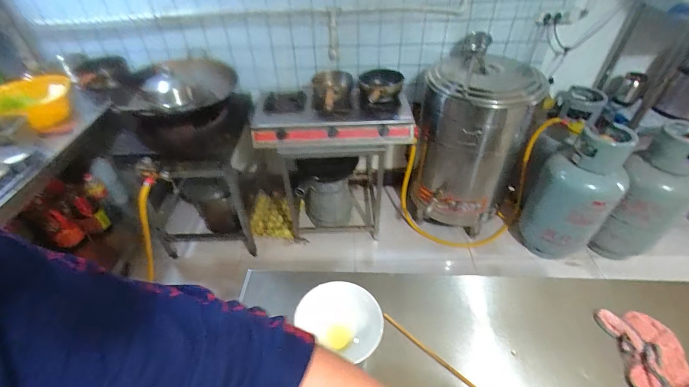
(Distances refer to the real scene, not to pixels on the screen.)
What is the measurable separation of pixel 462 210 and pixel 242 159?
1.279 m

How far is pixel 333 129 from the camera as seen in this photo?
1.469m

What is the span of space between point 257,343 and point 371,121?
4.036 feet

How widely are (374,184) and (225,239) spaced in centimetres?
95.8

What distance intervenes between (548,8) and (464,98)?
69.8cm

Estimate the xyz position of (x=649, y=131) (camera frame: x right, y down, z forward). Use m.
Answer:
(1.336, -0.272, 1.474)

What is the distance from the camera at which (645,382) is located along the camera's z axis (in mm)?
564

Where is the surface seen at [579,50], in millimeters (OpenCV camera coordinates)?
(1111, -674, 1585)

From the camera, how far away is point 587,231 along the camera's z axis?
149.1cm

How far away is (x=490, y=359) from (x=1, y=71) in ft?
6.715

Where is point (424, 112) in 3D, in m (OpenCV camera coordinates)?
(0.406, -0.414, 1.714)

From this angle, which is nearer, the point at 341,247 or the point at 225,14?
the point at 225,14

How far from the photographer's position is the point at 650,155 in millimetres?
1473

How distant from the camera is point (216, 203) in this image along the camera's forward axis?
5.713 feet

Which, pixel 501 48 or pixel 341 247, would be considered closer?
pixel 501 48

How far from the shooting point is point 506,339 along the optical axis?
0.627m

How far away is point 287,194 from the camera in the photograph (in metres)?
1.983

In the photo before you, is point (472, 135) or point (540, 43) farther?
point (540, 43)

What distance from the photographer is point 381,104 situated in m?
1.488

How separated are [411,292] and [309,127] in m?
0.972

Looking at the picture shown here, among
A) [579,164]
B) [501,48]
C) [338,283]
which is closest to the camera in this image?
[338,283]

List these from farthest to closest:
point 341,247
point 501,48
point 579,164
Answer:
1. point 341,247
2. point 501,48
3. point 579,164

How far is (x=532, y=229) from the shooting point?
63.47 inches
